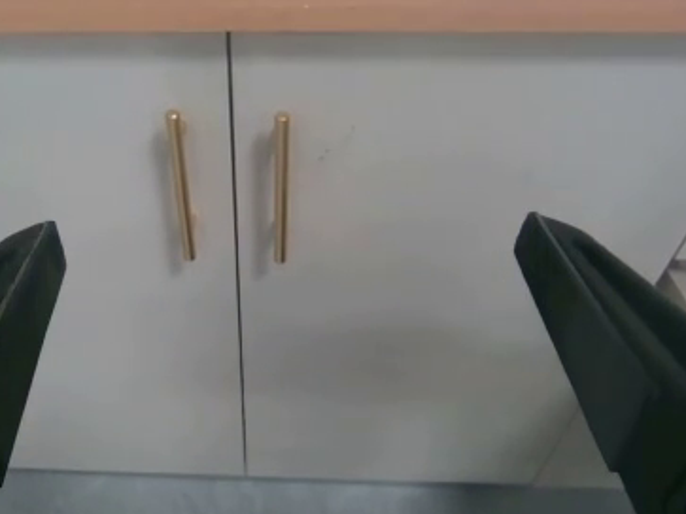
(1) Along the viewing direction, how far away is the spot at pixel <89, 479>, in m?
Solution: About 0.838 metres.
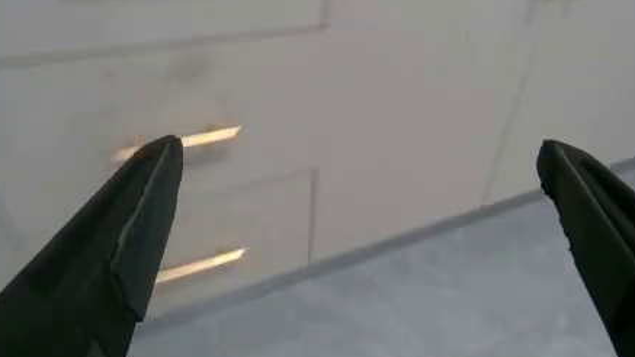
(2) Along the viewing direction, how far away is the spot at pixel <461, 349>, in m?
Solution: About 0.806 metres.
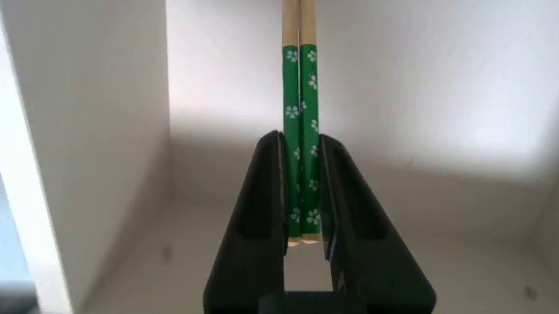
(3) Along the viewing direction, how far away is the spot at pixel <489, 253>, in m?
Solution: About 0.259 metres.
